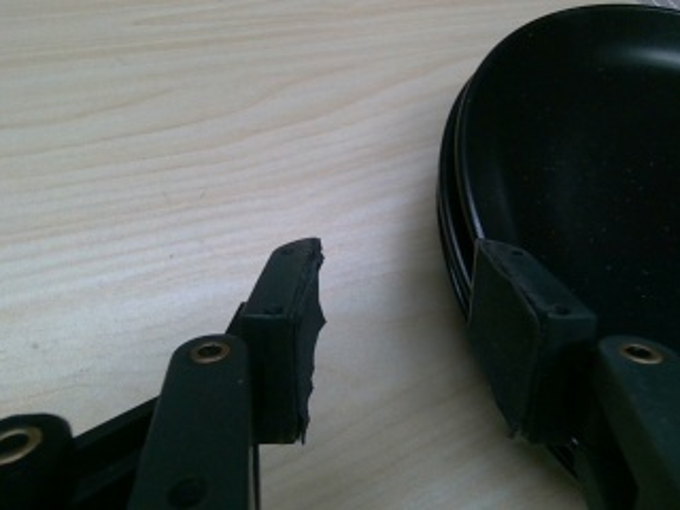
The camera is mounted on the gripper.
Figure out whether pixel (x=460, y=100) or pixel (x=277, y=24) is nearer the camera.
Pixel (x=460, y=100), by the look of it.
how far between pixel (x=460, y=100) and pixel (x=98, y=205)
Roughly 13.7 cm in a straight line.
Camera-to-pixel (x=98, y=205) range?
The depth is 17.1 cm.
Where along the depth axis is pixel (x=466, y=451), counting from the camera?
Its depth is about 14.2 cm.
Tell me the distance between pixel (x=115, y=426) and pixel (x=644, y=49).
Just about 24.3 cm.
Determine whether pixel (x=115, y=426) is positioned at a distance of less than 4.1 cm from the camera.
Nope.
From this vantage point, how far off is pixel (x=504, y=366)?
About 8.2 cm.
